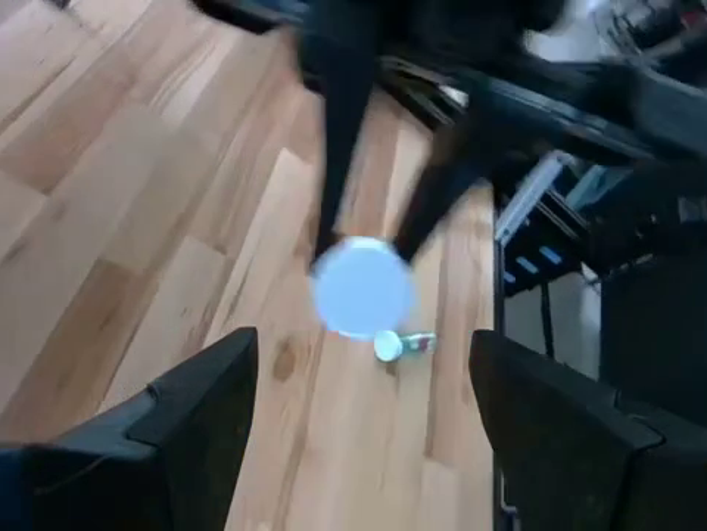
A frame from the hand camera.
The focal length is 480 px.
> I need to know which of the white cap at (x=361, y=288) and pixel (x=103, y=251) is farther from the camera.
pixel (x=103, y=251)
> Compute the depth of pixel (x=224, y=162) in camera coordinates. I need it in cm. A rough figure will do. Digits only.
41
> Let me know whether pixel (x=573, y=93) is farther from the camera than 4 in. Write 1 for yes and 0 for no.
1
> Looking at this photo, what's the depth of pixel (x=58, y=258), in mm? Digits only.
290
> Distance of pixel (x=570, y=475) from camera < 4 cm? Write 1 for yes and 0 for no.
0
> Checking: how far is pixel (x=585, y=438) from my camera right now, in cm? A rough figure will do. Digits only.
7
